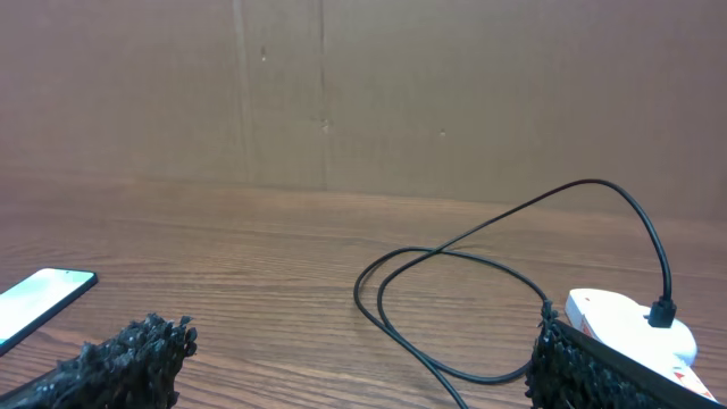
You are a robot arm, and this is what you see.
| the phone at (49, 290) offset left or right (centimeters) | 33.3 to the left |
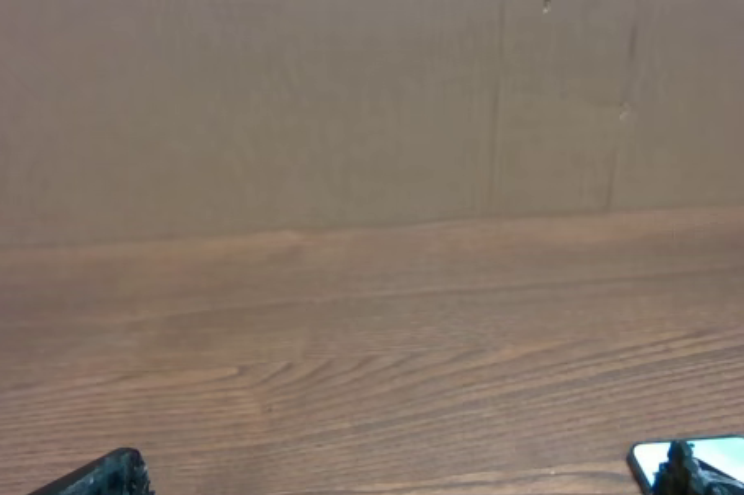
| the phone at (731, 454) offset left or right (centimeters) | 18.2 to the right |
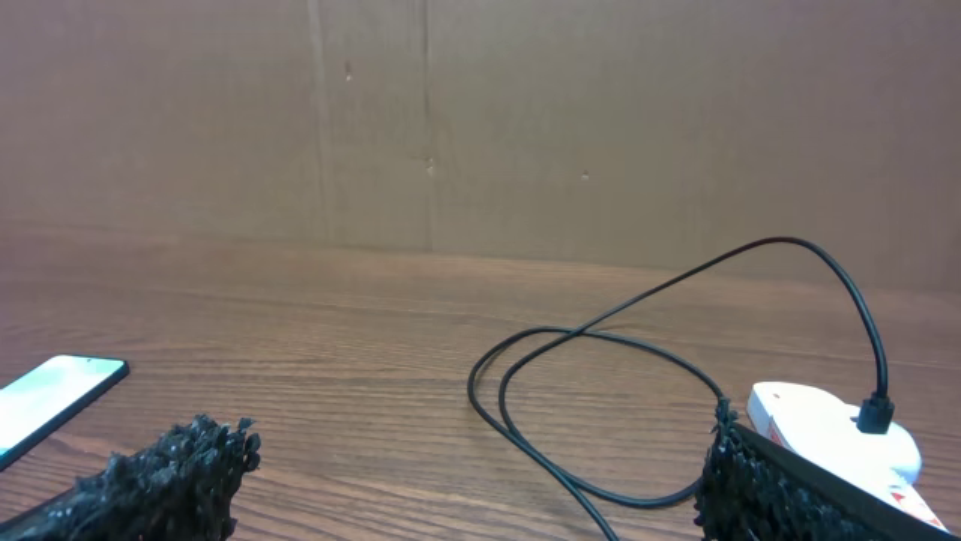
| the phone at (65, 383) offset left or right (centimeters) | 33.4 to the left |
